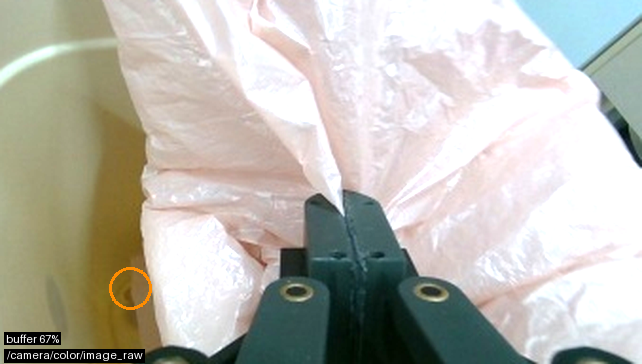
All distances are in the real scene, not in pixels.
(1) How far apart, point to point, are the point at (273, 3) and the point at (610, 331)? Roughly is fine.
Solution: Approx. 115 mm.
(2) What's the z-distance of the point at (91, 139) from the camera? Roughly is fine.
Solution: Approx. 155 mm.
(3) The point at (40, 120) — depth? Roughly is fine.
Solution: Approx. 131 mm.
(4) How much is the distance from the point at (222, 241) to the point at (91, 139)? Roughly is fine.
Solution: Approx. 79 mm.
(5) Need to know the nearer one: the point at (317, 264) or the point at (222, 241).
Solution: The point at (317, 264).
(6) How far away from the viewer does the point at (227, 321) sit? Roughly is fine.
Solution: Approx. 103 mm.
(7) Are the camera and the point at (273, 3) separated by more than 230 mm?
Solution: No.
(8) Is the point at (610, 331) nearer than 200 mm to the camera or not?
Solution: Yes.
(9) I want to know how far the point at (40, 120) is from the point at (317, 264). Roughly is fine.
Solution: Approx. 112 mm.
